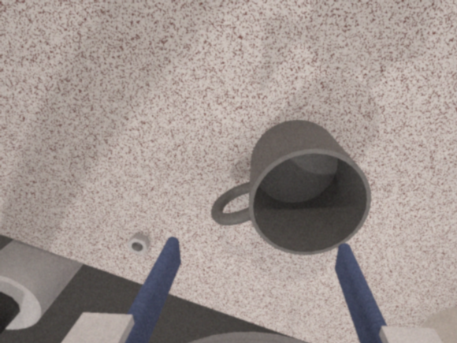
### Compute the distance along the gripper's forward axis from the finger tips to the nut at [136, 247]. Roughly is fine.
0.14m along the approach axis.

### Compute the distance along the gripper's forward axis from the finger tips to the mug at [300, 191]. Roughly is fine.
0.14m along the approach axis.

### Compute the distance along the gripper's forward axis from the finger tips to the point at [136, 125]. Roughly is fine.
0.14m along the approach axis.

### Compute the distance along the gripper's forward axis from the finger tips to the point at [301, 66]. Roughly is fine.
0.14m along the approach axis.

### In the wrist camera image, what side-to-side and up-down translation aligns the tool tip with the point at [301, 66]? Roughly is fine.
About 0.03m right and 0.08m up.

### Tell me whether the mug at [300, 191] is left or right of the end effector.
Confirmed: right.

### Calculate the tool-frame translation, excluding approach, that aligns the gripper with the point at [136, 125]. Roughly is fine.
It needs 0.11m left and 0.03m up.

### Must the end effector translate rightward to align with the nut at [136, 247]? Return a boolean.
false

